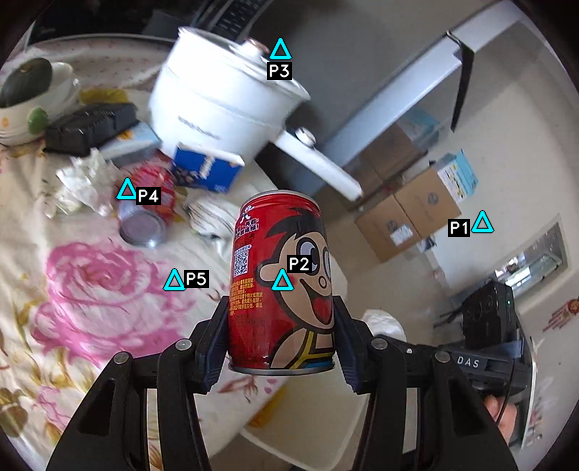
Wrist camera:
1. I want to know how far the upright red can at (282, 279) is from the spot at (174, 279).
18.9 cm
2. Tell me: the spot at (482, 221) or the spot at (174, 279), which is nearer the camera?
the spot at (174, 279)
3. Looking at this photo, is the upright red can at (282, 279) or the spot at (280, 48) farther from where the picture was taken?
the spot at (280, 48)
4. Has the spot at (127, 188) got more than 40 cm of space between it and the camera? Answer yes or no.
no
